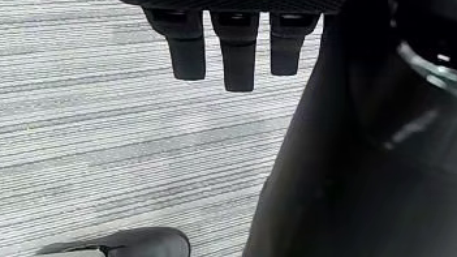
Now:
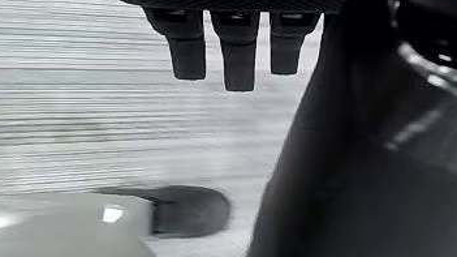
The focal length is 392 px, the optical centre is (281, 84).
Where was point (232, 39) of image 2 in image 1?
on the gripper
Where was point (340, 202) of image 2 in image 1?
on the gripper
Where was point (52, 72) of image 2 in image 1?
[221, 135]
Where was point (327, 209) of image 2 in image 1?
on the gripper
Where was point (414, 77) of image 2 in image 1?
on the gripper
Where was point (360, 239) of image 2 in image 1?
on the gripper
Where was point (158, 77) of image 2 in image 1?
hidden
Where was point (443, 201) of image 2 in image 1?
on the gripper
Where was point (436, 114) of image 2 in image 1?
on the gripper
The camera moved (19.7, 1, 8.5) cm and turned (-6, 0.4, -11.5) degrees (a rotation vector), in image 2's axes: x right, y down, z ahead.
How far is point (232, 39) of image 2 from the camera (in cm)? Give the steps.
Match in image 1: it moves with the camera, so can't triangulate
Depth by eye ≈ 17.7 cm
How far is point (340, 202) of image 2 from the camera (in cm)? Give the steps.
Match in image 1: it moves with the camera, so can't triangulate
Depth by eye ≈ 8.0 cm
